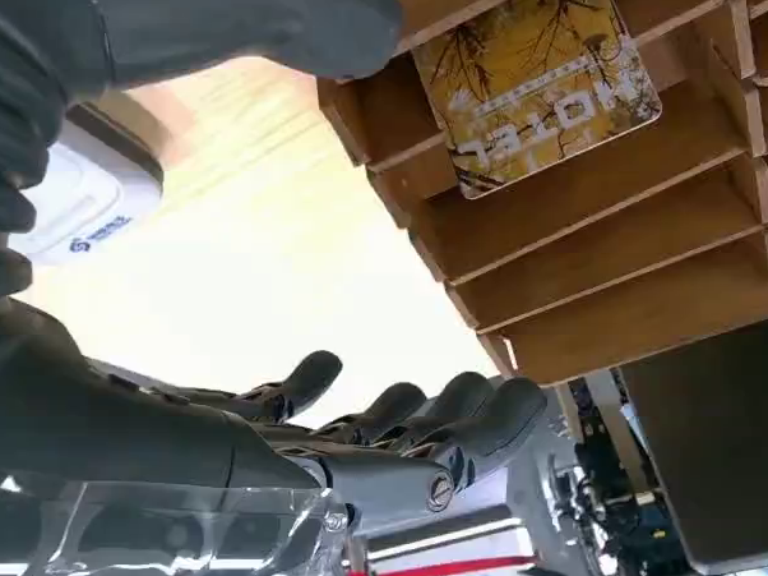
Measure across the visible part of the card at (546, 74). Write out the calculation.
Real size ≈ 5.5 cm
Edges: (438, 123), (629, 38)
Apparent size = √((629 − 438)² + (123 − 38)²) = 209 px
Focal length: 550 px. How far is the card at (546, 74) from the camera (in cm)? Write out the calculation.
Depth = focal length × real size ÷ apparent size = 550 × 5.5 ÷ 209 = 14.5 cm
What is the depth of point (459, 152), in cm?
15.8
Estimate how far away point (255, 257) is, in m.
0.351
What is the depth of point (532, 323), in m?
0.230
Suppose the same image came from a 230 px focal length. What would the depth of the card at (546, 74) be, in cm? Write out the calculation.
Depth = focal length × real size ÷ apparent size = 230 × 5.5 ÷ 209 = 6.1 cm
